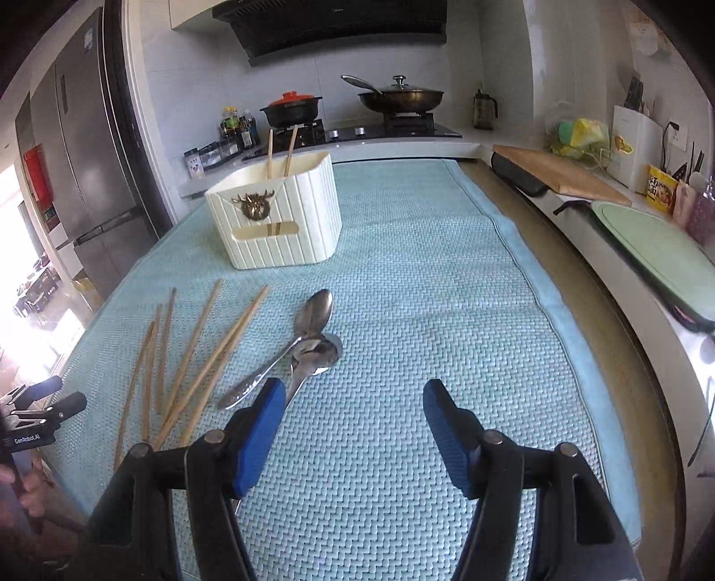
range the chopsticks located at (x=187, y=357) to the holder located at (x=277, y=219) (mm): 196
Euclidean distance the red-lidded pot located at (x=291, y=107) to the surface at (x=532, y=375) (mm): 1073
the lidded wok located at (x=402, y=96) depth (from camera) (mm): 705
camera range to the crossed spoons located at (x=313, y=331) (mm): 268
